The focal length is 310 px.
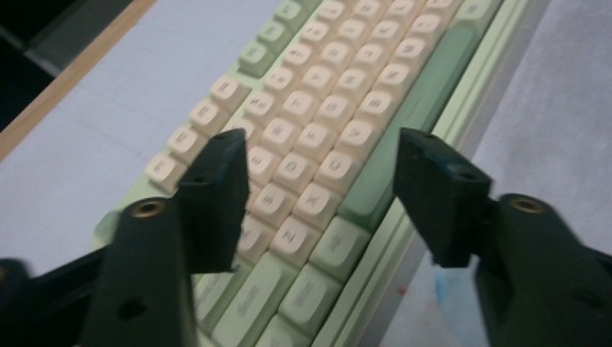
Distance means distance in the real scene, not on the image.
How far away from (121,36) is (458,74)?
1.133 feet

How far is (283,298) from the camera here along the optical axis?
0.126 metres

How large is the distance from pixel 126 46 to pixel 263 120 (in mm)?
247

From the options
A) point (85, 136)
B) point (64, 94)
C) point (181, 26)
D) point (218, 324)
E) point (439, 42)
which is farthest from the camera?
point (64, 94)

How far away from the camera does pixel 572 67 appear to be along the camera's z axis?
16.0cm

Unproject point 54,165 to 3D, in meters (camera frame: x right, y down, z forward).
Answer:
(-0.213, -0.008, 0.260)

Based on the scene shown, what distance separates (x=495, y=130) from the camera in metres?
0.157

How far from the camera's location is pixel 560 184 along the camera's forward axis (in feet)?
0.449

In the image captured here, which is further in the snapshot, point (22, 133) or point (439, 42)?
point (22, 133)

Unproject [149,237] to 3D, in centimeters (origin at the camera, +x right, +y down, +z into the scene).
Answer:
(-3.3, 1.3, 6.5)

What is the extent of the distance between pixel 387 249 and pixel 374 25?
0.130 meters

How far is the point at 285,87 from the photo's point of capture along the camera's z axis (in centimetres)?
17.1

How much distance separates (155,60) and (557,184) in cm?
31.8

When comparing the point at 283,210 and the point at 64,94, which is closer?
the point at 283,210

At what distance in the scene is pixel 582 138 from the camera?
0.469ft

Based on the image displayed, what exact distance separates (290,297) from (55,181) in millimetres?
239

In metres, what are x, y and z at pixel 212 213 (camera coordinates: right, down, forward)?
(-0.023, 0.009, 0.076)

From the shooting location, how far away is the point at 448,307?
0.422 ft

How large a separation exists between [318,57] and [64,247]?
8.33 inches

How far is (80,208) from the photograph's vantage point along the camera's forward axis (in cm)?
22.5

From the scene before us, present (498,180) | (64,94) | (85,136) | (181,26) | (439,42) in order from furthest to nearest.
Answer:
(64,94), (181,26), (85,136), (439,42), (498,180)

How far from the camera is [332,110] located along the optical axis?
0.157 m

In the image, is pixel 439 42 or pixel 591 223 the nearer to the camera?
pixel 591 223
